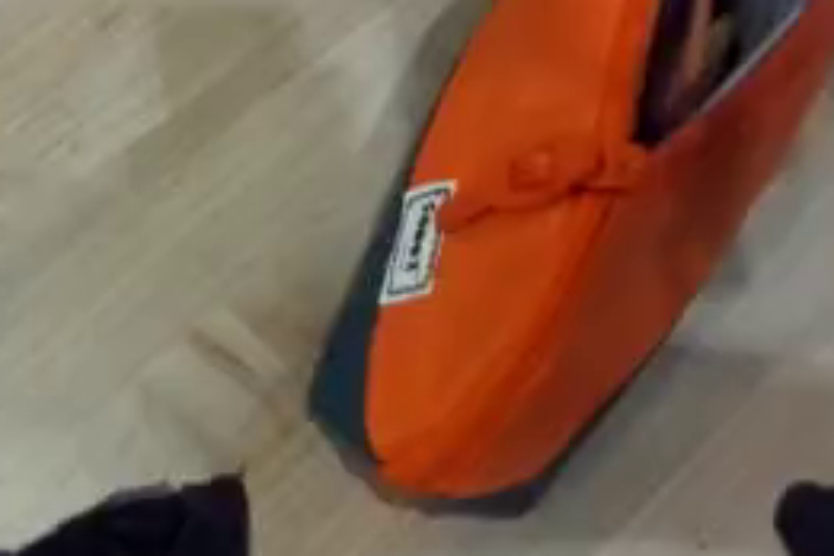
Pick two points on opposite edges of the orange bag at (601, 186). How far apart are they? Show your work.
Physical size: about 9.3 cm
Edges: (442, 100), (719, 251)
Apparent size = sqrt((719 - 442)^2 + (251 - 100)^2) = 315 px
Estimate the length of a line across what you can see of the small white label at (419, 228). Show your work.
Physical size: about 3.5 cm
Edges: (404, 300), (428, 187)
Apparent size = sqrt((428 - 404)^2 + (300 - 187)^2) = 116 px
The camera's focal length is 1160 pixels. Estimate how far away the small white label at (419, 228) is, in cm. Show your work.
Depth = focal length * physical size / apparent size = 1160 * 3.5 / 116 = 35.0 cm
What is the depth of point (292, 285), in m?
0.374
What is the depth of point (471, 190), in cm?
32.3
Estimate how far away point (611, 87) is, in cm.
29.7
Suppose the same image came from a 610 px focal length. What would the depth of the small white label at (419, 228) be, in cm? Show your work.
Depth = focal length * physical size / apparent size = 610 * 3.5 / 116 = 18.4 cm
